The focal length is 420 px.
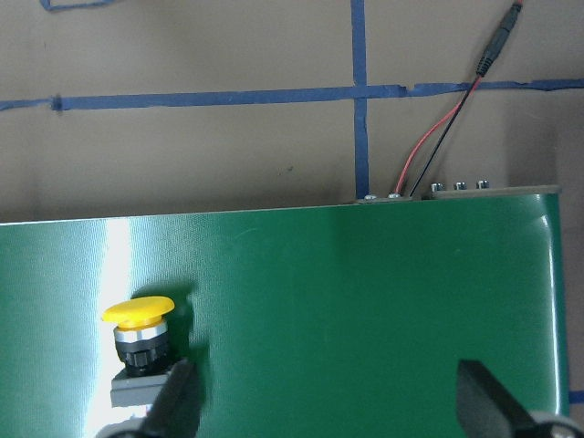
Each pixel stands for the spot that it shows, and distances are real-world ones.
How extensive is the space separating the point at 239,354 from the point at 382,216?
12.1 cm

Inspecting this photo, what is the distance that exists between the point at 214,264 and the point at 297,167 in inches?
4.28

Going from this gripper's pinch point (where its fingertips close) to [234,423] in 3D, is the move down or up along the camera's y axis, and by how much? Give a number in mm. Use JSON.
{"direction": "down", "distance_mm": 66}

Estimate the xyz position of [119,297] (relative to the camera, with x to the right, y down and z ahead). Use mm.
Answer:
(-110, 50, 259)

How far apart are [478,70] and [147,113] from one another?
0.26 metres

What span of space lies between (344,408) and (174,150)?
0.725 feet

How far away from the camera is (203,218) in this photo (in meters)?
0.26

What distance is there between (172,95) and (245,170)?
82mm

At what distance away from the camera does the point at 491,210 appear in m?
0.25

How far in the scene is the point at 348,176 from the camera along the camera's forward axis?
1.068 ft

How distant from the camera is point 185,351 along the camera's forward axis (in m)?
0.26

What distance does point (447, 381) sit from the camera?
0.25 metres

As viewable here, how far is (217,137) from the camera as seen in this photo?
328 mm

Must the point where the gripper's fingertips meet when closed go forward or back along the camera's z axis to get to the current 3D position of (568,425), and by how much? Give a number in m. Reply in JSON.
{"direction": "back", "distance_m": 0.058}

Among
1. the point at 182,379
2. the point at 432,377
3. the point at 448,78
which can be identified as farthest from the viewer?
the point at 448,78

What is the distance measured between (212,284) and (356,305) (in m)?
0.09

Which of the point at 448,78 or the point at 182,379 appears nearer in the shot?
the point at 182,379

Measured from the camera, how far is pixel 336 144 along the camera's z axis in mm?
326

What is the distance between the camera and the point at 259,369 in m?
0.26

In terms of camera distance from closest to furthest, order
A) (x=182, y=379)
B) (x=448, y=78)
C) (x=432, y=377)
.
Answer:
1. (x=182, y=379)
2. (x=432, y=377)
3. (x=448, y=78)

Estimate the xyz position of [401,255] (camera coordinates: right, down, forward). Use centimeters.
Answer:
(6.2, 2.3, 25.5)

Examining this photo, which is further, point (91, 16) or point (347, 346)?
point (91, 16)

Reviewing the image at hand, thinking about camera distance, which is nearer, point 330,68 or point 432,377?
point 432,377

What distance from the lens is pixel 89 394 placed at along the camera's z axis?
25.9 cm

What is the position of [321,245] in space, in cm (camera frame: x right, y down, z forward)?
(1.5, 1.7, 25.5)

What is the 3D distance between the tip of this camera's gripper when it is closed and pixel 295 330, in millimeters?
98

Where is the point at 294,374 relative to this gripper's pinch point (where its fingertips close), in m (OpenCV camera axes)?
(-0.013, 0.036, 0.097)
